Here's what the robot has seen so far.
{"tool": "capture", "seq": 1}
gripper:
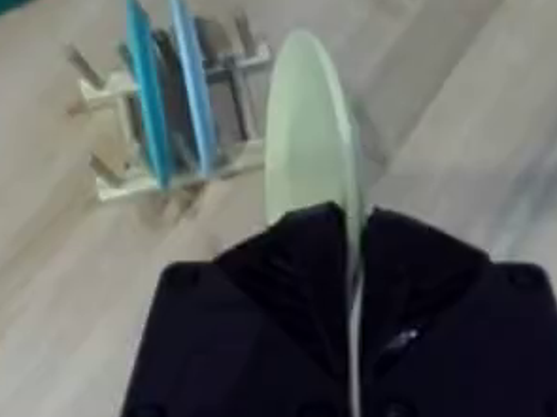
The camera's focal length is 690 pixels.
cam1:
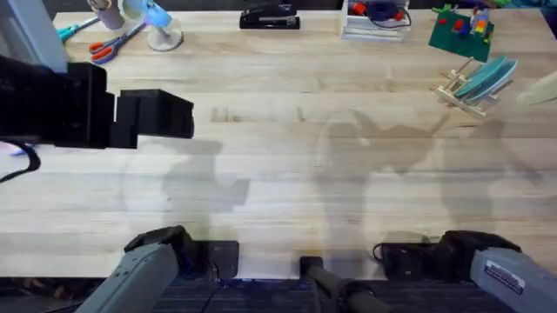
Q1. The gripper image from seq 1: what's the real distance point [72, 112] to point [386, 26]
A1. 222 mm.

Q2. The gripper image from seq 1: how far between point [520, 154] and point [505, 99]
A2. 40 mm.

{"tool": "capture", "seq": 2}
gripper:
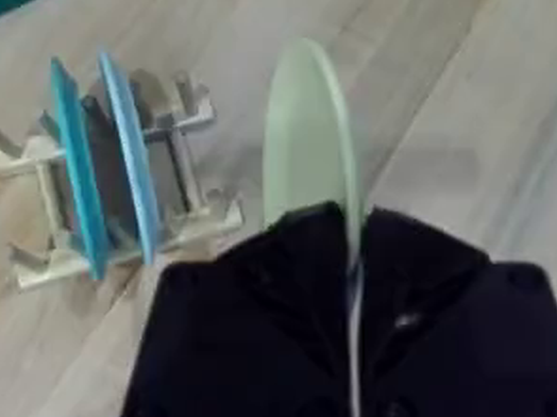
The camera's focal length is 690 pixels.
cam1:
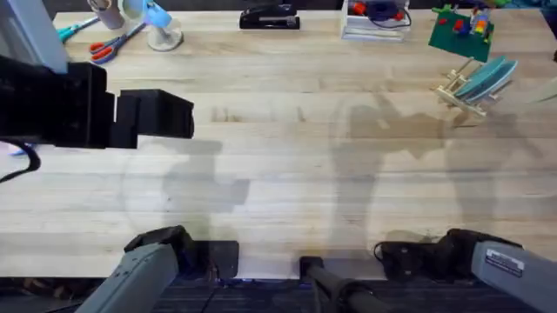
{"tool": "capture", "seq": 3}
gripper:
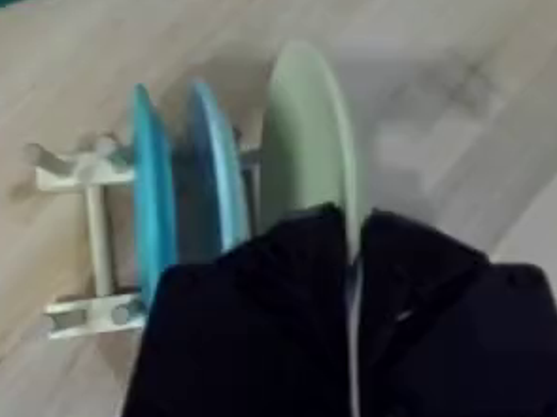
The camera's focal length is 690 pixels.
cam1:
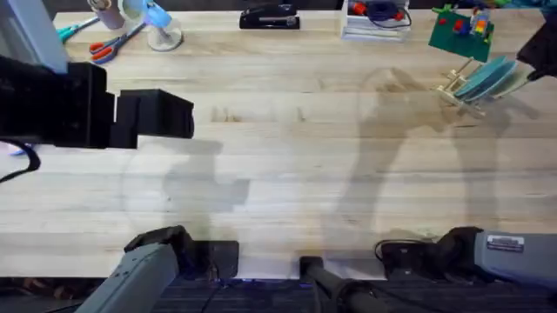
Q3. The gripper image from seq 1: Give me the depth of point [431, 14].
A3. 473 mm.

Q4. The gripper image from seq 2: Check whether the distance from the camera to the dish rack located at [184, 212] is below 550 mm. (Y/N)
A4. Y.

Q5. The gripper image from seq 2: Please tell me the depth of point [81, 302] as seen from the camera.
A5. 410 mm.

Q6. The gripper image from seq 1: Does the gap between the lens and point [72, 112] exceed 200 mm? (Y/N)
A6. Y.

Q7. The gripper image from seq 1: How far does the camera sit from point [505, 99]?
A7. 456 mm.

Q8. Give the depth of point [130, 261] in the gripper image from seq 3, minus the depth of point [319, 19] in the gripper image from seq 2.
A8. -107 mm.

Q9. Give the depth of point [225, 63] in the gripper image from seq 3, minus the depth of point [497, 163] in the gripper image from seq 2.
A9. -79 mm.

